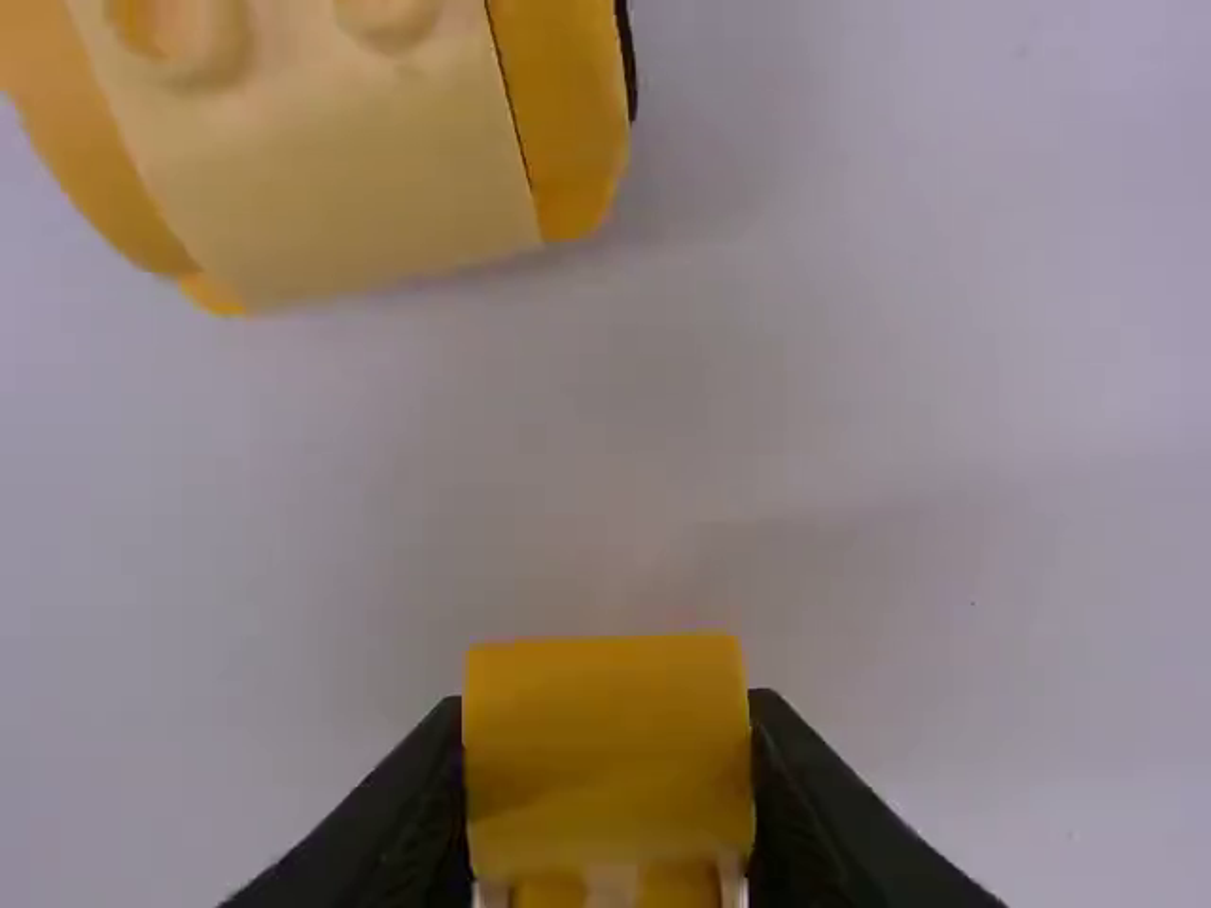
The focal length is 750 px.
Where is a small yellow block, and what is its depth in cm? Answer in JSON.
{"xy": [606, 740], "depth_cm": 8.2}
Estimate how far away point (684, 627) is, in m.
0.12
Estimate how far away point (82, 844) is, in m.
0.13
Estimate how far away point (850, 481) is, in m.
0.12
